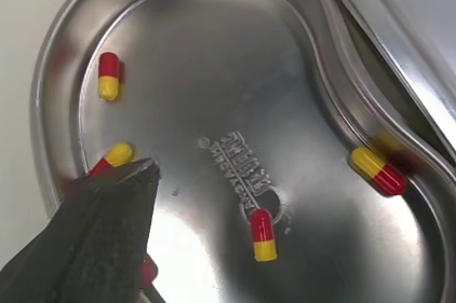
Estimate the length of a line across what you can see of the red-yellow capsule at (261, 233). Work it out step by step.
Actual size ~ 1.9 cm
Edge pixels: (258, 208), (266, 261)
Size in pixels = sqrt((266 - 258)**2 + (261 - 208)**2) = 54 px
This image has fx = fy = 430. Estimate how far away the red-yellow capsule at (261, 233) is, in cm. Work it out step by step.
Distance from the camera = focal length * actual size / size in pixels = 430 * 1.9 / 54 = 15.1 cm
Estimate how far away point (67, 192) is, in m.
0.160
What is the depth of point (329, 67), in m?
0.166
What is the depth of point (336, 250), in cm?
15.6
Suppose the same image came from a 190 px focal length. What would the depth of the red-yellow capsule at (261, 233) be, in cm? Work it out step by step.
Distance from the camera = focal length * actual size / size in pixels = 190 * 1.9 / 54 = 6.7 cm
